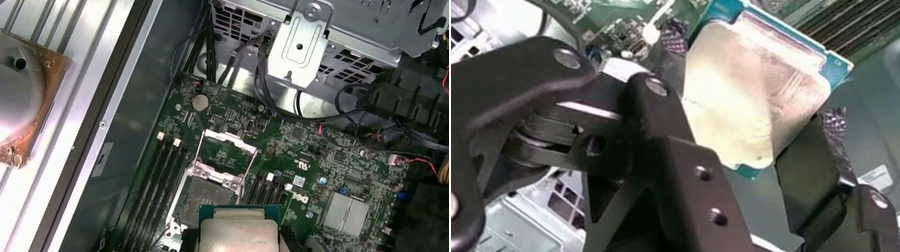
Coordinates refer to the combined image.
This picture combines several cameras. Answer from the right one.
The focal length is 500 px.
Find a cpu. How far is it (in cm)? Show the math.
Pixel: (757, 91)
Edge pixels: (685, 53), (805, 124)
Size in pixels = sqrt((805 - 685)^2 + (124 - 53)^2) = 139 px
Real size ≈ 4.2 cm
Depth = focal length * real size / size in pixels = 500 * 4.2 / 139 = 15.1 cm
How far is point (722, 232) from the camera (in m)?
0.076
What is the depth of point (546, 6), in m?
0.317
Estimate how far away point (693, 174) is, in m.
0.086
